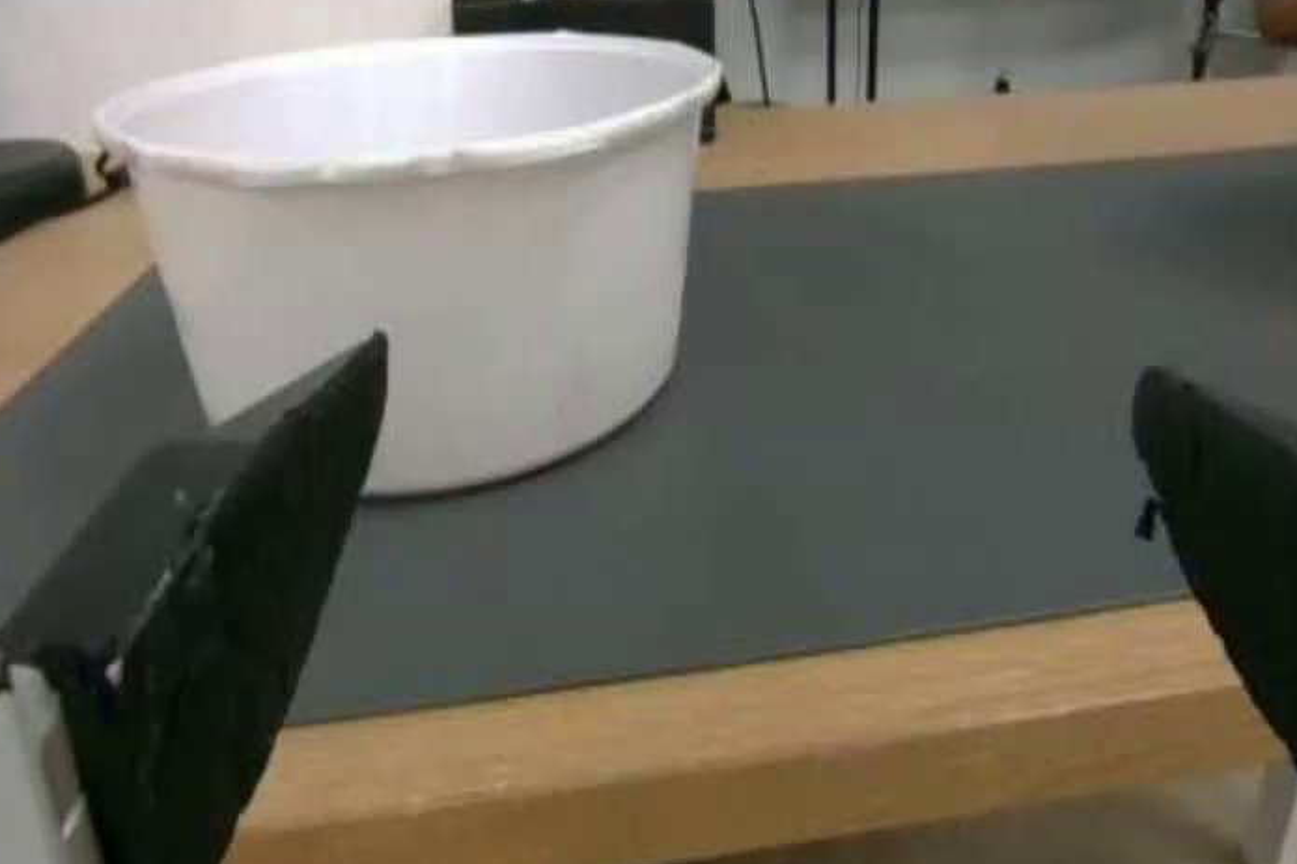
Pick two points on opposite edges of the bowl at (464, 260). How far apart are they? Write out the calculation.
True span ≈ 18.1 cm
Edge pixels: (168, 297), (690, 232)
Apparent span = sqrt((690 - 168)^2 + (297 - 232)^2) = 526 px
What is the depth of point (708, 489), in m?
0.311
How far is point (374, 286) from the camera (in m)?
0.272
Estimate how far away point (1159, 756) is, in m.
0.248
